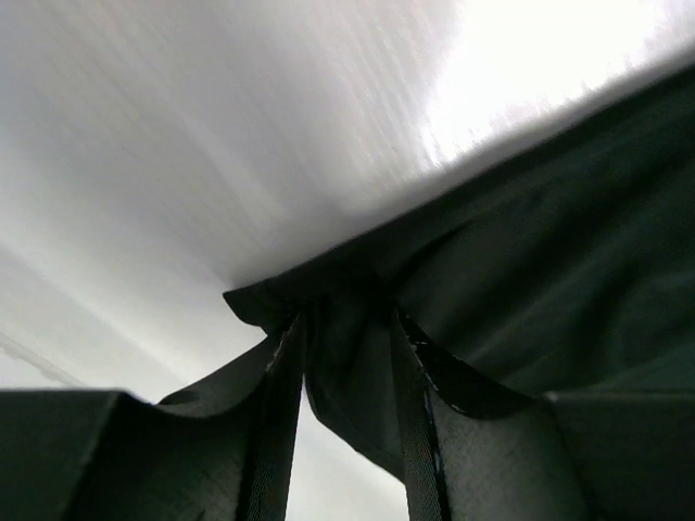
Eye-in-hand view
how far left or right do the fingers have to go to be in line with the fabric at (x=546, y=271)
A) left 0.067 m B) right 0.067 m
B) right 0.067 m
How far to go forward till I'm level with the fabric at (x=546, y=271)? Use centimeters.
0.6 cm
